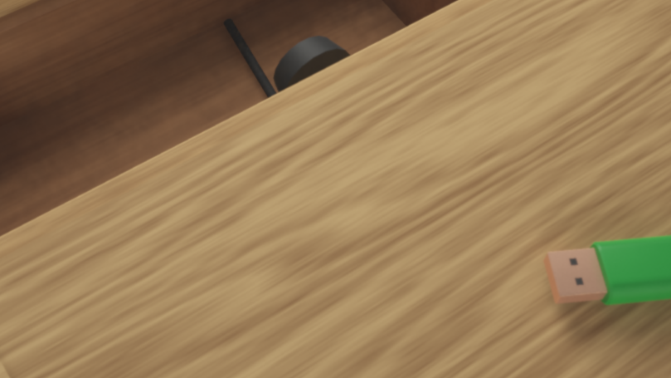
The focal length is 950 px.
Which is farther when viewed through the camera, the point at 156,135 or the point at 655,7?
the point at 156,135

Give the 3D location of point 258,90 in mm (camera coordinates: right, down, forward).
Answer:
(-38, -48, 462)

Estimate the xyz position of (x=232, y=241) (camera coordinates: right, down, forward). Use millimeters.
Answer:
(-26, 13, 236)

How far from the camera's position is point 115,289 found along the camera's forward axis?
8.95 inches

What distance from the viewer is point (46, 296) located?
225 mm

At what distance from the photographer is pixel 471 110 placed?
262 millimetres

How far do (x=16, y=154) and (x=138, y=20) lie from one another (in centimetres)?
8.4

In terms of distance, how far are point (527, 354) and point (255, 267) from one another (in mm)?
68

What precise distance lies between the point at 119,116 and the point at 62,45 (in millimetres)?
43

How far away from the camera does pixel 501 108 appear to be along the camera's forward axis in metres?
0.26

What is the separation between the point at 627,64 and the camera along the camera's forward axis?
27.4cm

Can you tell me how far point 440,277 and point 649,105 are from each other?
0.272ft

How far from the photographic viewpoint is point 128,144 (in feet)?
1.45

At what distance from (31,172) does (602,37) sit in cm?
26.6

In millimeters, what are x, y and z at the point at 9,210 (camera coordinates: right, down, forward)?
(-144, 10, 419)

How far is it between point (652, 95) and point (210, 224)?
0.13 metres

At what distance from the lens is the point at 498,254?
0.783 ft

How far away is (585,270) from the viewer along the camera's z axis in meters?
0.23

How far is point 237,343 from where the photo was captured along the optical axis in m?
0.22
